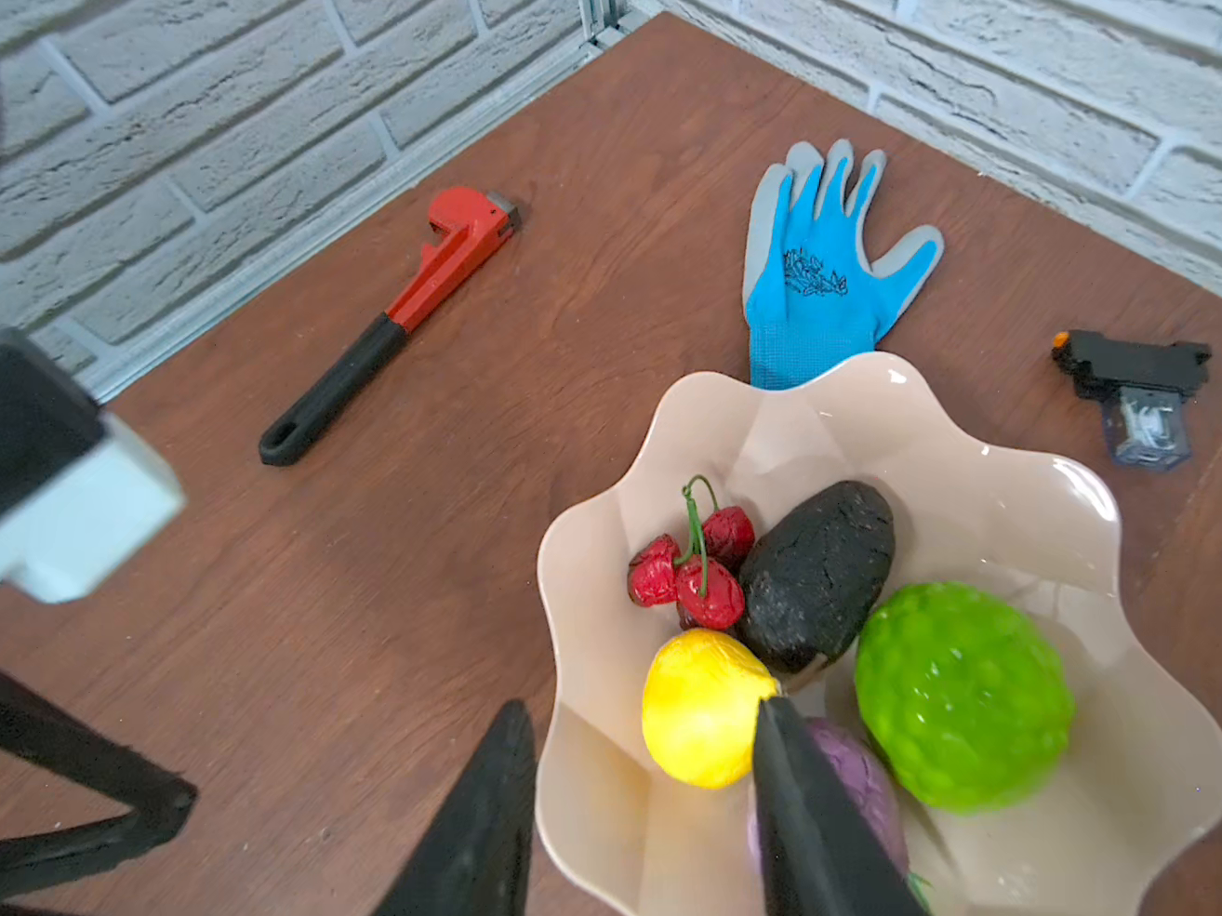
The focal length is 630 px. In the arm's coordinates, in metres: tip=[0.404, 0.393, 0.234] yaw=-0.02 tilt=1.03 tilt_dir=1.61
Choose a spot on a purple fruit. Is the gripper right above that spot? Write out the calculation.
Purple fruit: pixel (862, 768)
Spot straight below the gripper: (682, 772)
Error right in the image ~ 0.066 m
Error up in the image ~ 0.000 m
Image right, in the arm's axes = (cos(yaw), sin(yaw)) = (cos(-0.02), sin(-0.02)) = (1.000, -0.020)
Image up, in the arm's axes = (-sin(yaw), cos(yaw)) = (0.020, 1.000)
Move = error right * image right + error up * image up = 0.066 * (1.000, -0.020) + 0.000 * (0.020, 1.000) = (0.066, -0.001) m
Goal = tip + move = (0.404, 0.393) + (0.066, -0.001) = (0.470, 0.392) m
Distance to move = sqrt(0.066**2 + (-0.001)**2) = 0.066 m
Lined up (within 0.02 m)? 0.066 >= 0.02, so no
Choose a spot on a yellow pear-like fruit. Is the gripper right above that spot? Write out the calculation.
Yellow pear-like fruit: pixel (708, 686)
Spot straight below the gripper: (682, 772)
Error right in the image ~ 0.011 m
Error up in the image ~ 0.026 m
Image right, in the arm's axes = (cos(yaw), sin(yaw)) = (cos(-0.02), sin(-0.02)) = (1.000, -0.020)
Image up, in the arm's axes = (-sin(yaw), cos(yaw)) = (0.020, 1.000)
Move = error right * image right + error up * image up = 0.011 * (1.000, -0.020) + 0.026 * (0.020, 1.000) = (0.012, 0.026) m
Goal = tip + move = (0.404, 0.393) + (0.012, 0.026) = (0.416, 0.419) m
Distance to move = sqrt(0.012**2 + 0.026**2) = 0.029 m
Lined up (within 0.02 m)? 0.029 >= 0.02, so no
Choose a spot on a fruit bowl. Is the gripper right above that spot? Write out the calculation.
Fruit bowl: pixel (1042, 872)
Spot straight below the gripper: (682, 772)
Error right in the image ~ 0.130 m
Error up in the image ~ -0.030 m
Image right, in the arm's axes = (cos(yaw), sin(yaw)) = (cos(-0.02), sin(-0.02)) = (1.000, -0.020)
Image up, in the arm's axes = (-sin(yaw), cos(yaw)) = (0.020, 1.000)
Move = error right * image right + error up * image up = 0.130 * (1.000, -0.020) + (-0.030) * (0.020, 1.000) = (0.129, -0.033) m
Goal = tip + move = (0.404, 0.393) + (0.129, -0.033) = (0.533, 0.360) m
Distance to move = sqrt(0.129**2 + (-0.033)**2) = 0.133 m
Lined up (within 0.02 m)? 0.133 >= 0.02, so no
